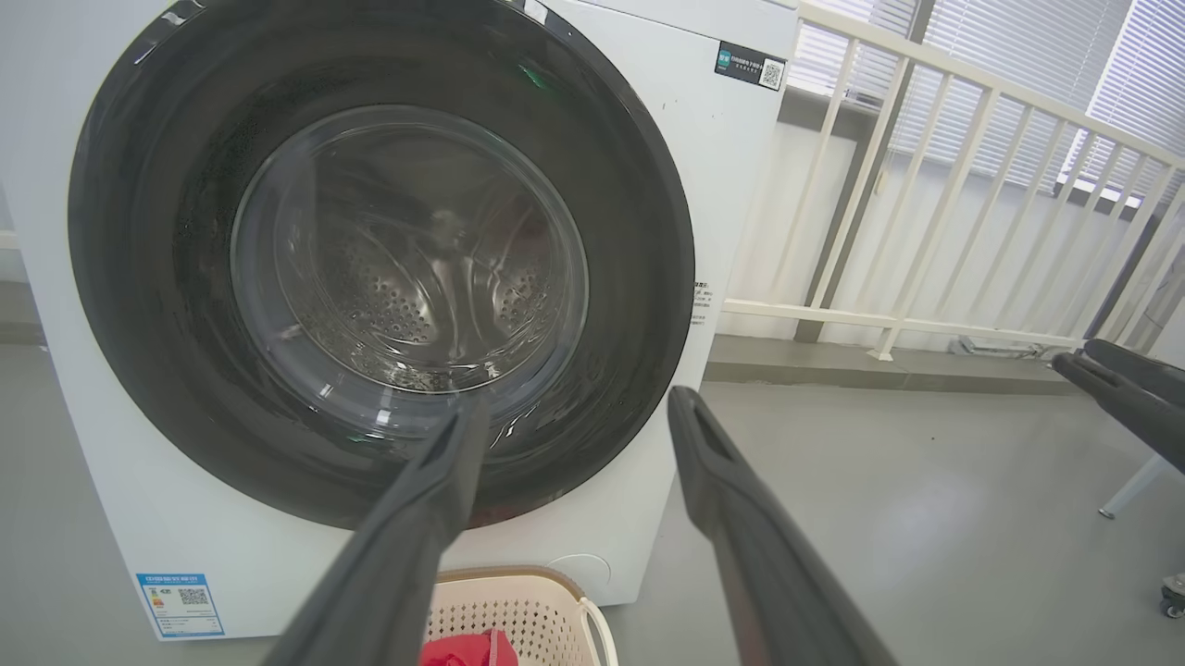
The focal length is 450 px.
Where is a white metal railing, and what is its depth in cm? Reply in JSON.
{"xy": [1063, 331], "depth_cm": 200.6}
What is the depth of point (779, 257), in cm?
162.2
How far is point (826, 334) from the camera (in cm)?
188.9
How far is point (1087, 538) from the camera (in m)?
0.941
